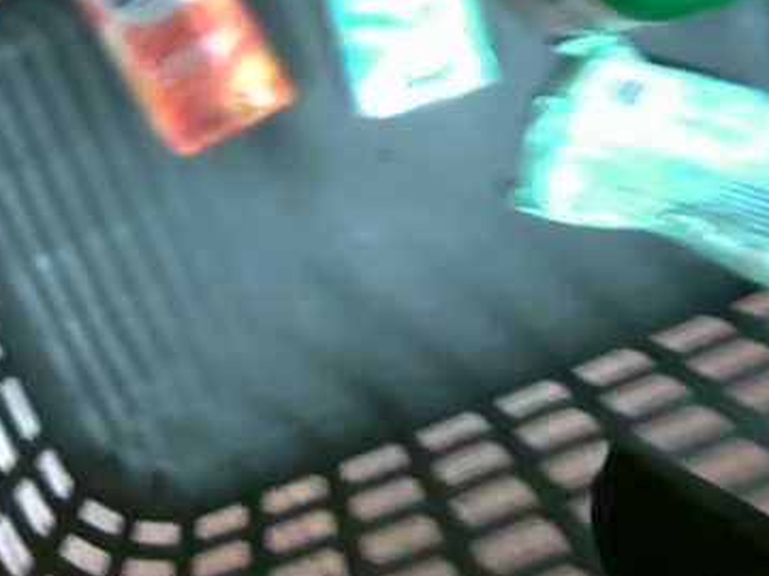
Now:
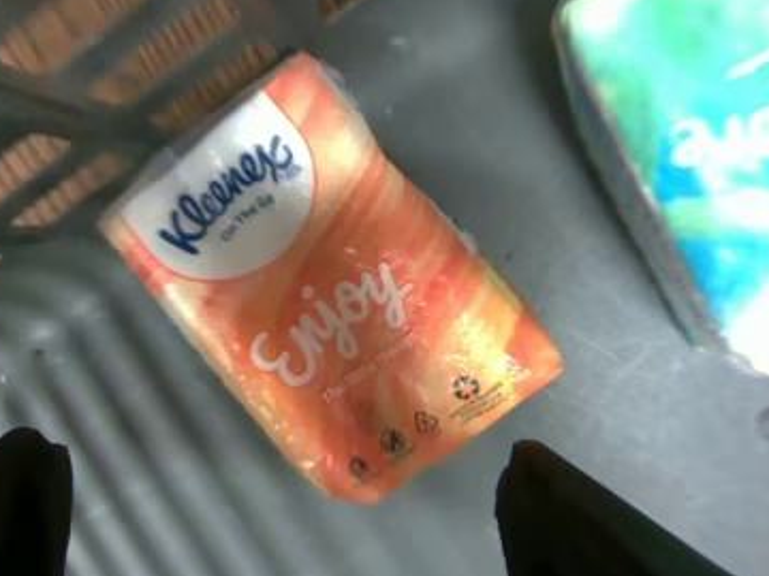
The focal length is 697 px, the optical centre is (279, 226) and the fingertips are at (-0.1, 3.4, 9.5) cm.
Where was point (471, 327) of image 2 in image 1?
[251, 72]
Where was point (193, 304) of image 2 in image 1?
[119, 35]
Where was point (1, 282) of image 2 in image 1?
out of view
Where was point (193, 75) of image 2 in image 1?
out of view
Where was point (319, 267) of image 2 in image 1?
[184, 29]
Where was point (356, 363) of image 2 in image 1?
[193, 80]
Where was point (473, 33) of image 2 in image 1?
out of view
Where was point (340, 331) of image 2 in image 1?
[189, 63]
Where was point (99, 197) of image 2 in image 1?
out of view
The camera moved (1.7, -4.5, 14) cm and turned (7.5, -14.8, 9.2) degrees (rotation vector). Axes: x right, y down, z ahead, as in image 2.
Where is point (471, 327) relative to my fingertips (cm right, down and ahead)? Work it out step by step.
Match in image 1: (251, 72)
Lens distortion: small
With the camera's turn undone = (251, 72) rotated by (-7.5, 14.8, -9.2) degrees = (414, 155)
Disparity in y = 155 - 327 = -172 px
Pixels from centre = 155 - 226 = -71 px
Depth = (focal length · move down - pixels from centre · move ahead) / disparity = (697 · (-4.5) - (-71) · 14) / (-172) = (-3136.5 - (-994)) / (-172) = -2142.5 / (-172) = 12.5 cm
Right of the camera = (x - centre x) · depth / focal length = (471 - 279) · 12.5 / 697 = 3.4 cm
Down from the camera = (y - centre y) · depth / focal length = (327 - 226) · 12.5 / 697 = 1.8 cm
From the fingertips = (right, down, depth) - fingertips = (3.4, 1.8, 12.5) - (-0.1, 3.4, 9.5) = (3.5, -1.6, 3.0) cm
Between the fingers? no
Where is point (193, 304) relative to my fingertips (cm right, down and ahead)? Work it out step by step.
Match in image 1: (119, 35)
Lens distortion: small
With the camera's turn undone = (119, 35) rotated by (-7.5, 14.8, -9.2) degrees = (283, 147)
Disparity in y = 147 - 304 = -157 px
Pixels from centre = 147 - 226 = -79 px
Depth = (focal length · move down - pixels from centre · move ahead) / disparity = (697 · (-4.5) - (-79) · 14) / (-157) = (-3136.5 - (-1106)) / (-157) = -2030.5 / (-157) = 12.9 cm
Right of the camera = (x - centre x) · depth / focal length = (193 - 279) · 12.9 / 697 = -1.6 cm
Down from the camera = (y - centre y) · depth / focal length = (304 - 226) · 12.9 / 697 = 1.4 cm
From the fingertips = (right, down, depth) - fingertips = (-1.6, 1.4, 12.9) - (-0.1, 3.4, 9.5) = (-1.5, -2.0, 3.4) cm
Between the fingers? no
